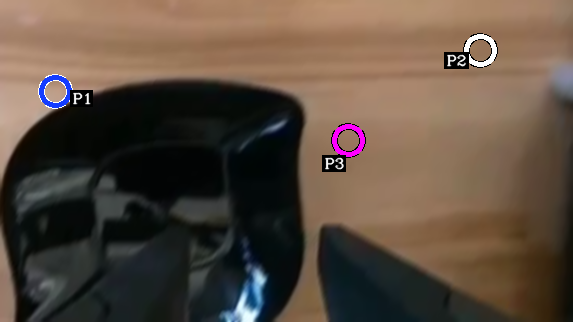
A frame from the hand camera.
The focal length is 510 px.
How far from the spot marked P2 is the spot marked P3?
approx. 49 mm
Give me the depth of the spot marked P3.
approx. 170 mm
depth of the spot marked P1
approx. 161 mm
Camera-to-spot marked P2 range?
approx. 167 mm
